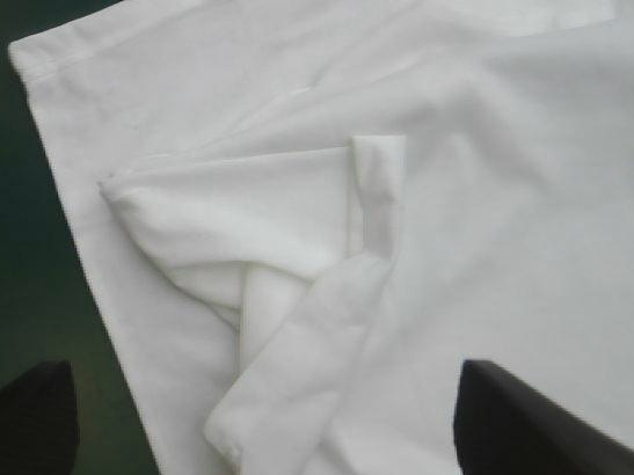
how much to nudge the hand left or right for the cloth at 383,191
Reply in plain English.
About 6.2 cm to the right, I think.
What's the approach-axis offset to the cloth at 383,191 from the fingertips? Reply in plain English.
Around 19.0 cm forward.
